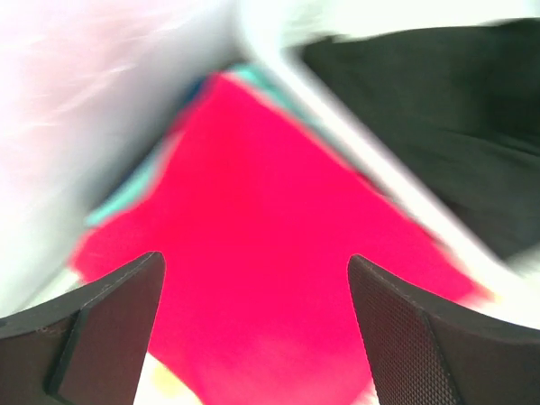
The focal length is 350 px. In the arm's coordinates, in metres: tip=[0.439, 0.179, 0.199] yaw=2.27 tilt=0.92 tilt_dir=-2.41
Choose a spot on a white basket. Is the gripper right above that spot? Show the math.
White basket: at (274, 26)
Going straight down, the gripper lands at: (261, 249)
Gap right in the picture ≈ 0.009 m
Gap up in the picture ≈ 0.153 m
Picture right, in the arm's axes = (cos(yaw), sin(yaw)) = (cos(2.27), sin(2.27)) = (-0.644, 0.765)
Picture up, in the arm's axes = (-sin(yaw), cos(yaw)) = (-0.765, -0.644)
Move = gap right × picture right + gap up × picture up = 0.009 × (-0.644, 0.765) + 0.153 × (-0.765, -0.644) = (-0.123, -0.092) m
Target = tip + move = (0.439, 0.179) + (-0.123, -0.092) = (0.316, 0.087) m
Length of the move = √((-0.123)² + (-0.092)²) = 0.154 m
Lined up (within 0.02 m)? 0.154 ≥ 0.02, so no
